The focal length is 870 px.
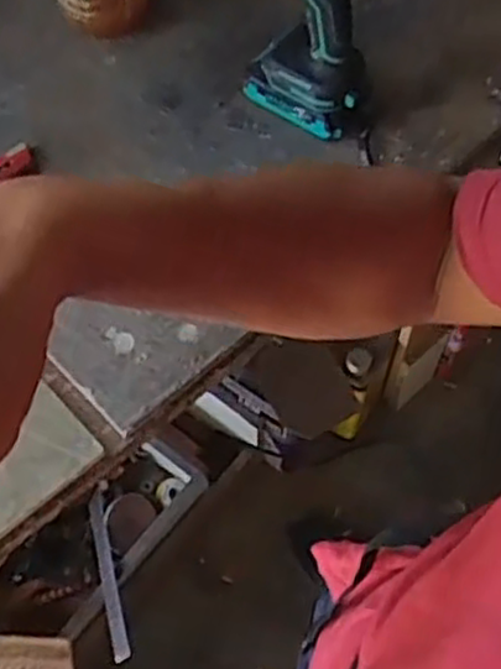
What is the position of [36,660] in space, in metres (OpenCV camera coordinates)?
(-0.048, 0.073, 0.193)

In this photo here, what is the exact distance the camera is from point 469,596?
1.256 ft

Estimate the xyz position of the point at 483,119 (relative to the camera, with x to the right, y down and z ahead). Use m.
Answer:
(0.230, -0.213, 0.856)

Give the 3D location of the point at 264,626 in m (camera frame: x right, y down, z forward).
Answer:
(0.022, 0.477, 1.416)

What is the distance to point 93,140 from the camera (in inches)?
34.03

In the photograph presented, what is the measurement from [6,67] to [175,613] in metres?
0.868

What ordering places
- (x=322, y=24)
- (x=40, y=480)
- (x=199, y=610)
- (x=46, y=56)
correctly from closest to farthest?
(x=40, y=480), (x=322, y=24), (x=46, y=56), (x=199, y=610)

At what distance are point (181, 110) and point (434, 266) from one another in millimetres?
528

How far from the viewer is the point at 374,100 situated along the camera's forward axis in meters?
0.864

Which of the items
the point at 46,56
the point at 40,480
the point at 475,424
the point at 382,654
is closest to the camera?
the point at 382,654

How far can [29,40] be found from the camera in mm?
891

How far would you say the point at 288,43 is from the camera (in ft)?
2.901

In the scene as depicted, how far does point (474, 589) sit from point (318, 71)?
560 mm

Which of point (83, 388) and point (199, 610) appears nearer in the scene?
point (83, 388)

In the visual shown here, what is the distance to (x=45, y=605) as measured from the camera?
1362 millimetres

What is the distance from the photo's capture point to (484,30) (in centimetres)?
94.5

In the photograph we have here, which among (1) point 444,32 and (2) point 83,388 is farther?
(1) point 444,32

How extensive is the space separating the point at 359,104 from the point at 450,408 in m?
0.811

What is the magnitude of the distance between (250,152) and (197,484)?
0.711 m

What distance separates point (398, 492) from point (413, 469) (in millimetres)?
49

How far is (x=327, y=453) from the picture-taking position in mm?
1507

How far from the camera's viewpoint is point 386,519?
1.485m

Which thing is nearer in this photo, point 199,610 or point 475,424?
point 199,610
